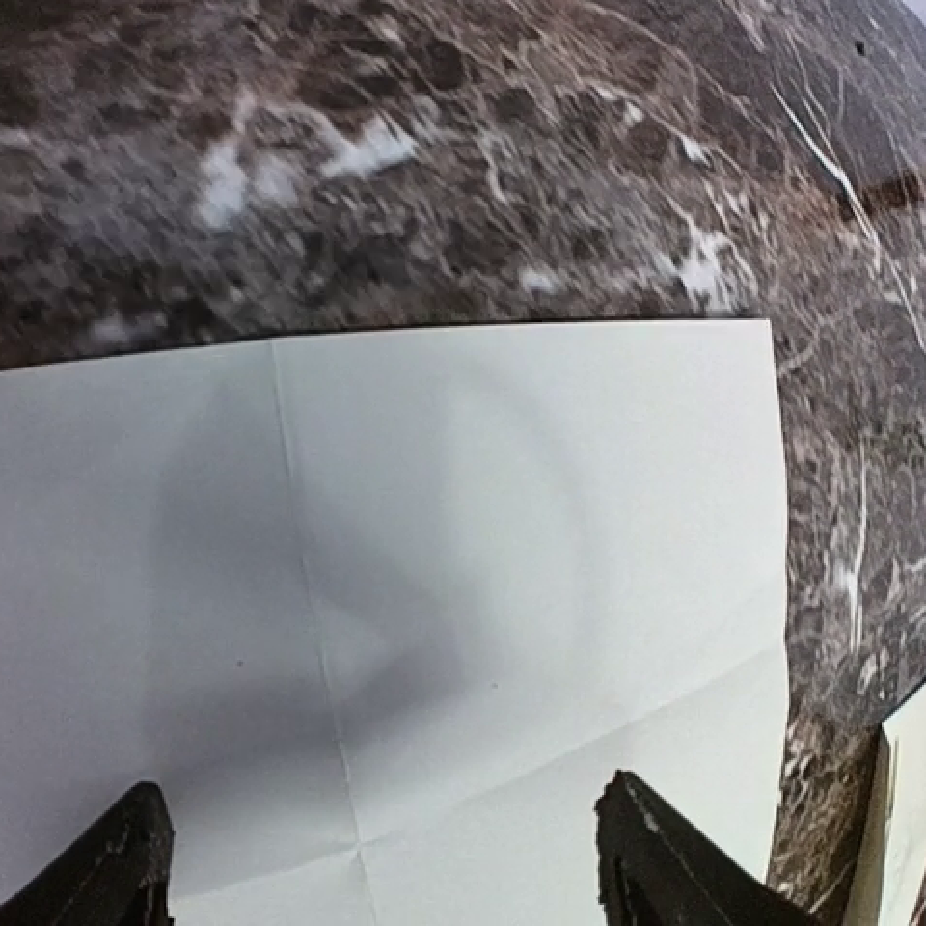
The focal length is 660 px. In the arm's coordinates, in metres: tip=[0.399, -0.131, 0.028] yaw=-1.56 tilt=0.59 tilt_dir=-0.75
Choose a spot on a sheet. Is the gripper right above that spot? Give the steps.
Sheet: at (373, 593)
Where the gripper would land: (343, 772)
Error right in the image ≈ 0.006 m
Error up in the image ≈ 0.033 m
Image right, in the arm's axes = (cos(yaw), sin(yaw)) = (cos(-1.56), sin(-1.56)) = (0.011, -1.000)
Image up, in the arm's axes = (-sin(yaw), cos(yaw)) = (1.000, 0.011)
Move = error right * image right + error up * image up = 0.006 * (0.011, -1.000) + 0.033 * (1.000, 0.011) = (0.033, -0.006) m
Target = tip + move = (0.399, -0.131) + (0.033, -0.006) = (0.432, -0.137) m
Distance to move = sqrt(0.033^2 + (-0.006)^2) = 0.034 m
Lined up (within 0.02 m)? 0.034 >= 0.02, so no
